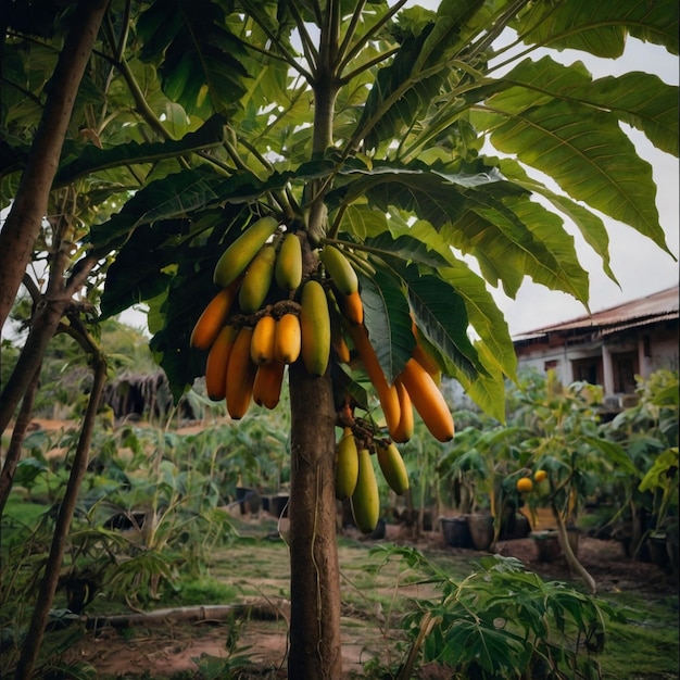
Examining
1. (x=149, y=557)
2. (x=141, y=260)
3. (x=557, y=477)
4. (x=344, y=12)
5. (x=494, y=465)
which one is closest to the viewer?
(x=141, y=260)

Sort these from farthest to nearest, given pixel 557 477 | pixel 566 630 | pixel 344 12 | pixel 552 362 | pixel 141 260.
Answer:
1. pixel 552 362
2. pixel 557 477
3. pixel 566 630
4. pixel 344 12
5. pixel 141 260

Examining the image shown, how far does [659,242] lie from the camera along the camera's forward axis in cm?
153

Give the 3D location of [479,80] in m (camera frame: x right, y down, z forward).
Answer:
(0.36, -0.66, 1.44)

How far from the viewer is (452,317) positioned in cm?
132

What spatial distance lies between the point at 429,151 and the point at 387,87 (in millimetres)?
731

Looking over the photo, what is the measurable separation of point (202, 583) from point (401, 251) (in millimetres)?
2974

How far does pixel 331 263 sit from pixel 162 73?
827 millimetres

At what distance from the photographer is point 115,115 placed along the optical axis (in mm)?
1864

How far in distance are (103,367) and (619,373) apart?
26.0ft

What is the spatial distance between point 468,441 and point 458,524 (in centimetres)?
125

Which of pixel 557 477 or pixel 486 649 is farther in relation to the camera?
pixel 557 477

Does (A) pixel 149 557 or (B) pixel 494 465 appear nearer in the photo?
(A) pixel 149 557

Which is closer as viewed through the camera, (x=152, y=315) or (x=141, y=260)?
(x=141, y=260)

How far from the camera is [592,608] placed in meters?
1.29

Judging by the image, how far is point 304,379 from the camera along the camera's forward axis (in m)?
1.37

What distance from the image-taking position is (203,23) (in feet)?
4.89

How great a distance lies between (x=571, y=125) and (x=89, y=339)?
165 cm

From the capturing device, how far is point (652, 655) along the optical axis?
7.39 feet

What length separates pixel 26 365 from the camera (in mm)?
1300

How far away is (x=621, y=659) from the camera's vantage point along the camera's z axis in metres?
2.10

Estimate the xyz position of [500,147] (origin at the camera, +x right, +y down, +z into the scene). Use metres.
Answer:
(0.50, -0.60, 1.76)

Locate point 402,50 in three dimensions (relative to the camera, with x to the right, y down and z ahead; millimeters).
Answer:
(151, -700, 1358)
